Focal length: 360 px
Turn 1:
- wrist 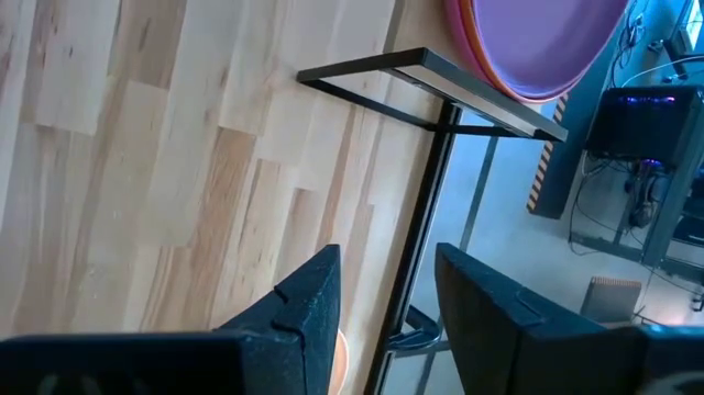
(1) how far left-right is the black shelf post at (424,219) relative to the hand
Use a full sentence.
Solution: The off-center distance of the black shelf post at (424,219) from the gripper centerline is 0.078 m to the right.
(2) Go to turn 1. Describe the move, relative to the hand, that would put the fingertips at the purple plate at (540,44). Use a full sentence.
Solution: The hand-frame displacement from the fingertips to the purple plate at (540,44) is 0.143 m to the right, 0.073 m up and 0.234 m forward.
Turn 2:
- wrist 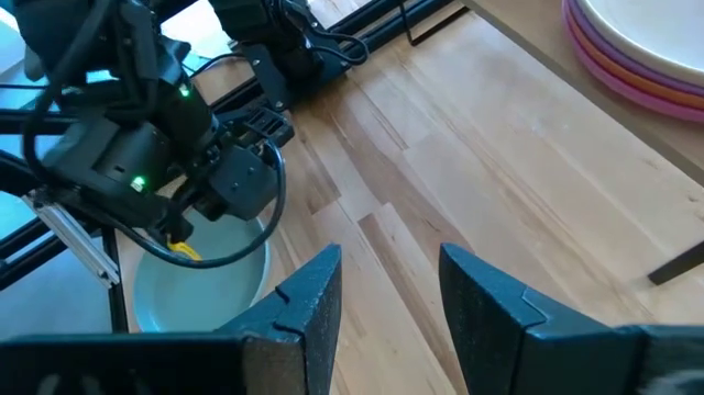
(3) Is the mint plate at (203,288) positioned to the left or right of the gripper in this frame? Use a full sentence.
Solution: Relative to the end effector, the mint plate at (203,288) falls on the left.
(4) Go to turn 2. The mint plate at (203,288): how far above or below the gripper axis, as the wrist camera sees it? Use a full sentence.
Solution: Aligning the fingers with the mint plate at (203,288), as seen in the wrist camera, takes a vertical move of 0.200 m down.
